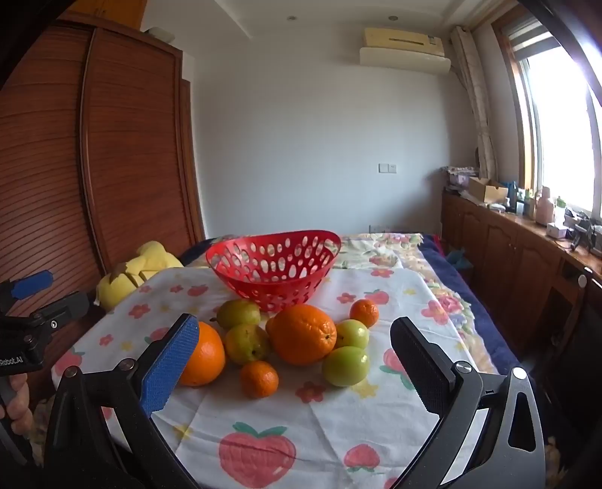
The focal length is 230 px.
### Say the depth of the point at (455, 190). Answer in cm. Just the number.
168.1

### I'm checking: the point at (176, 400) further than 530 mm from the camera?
No

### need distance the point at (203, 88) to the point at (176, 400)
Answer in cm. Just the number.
267.5

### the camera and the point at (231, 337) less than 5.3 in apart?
No

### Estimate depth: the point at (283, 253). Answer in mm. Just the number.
522

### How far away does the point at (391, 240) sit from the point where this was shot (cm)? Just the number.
135.5

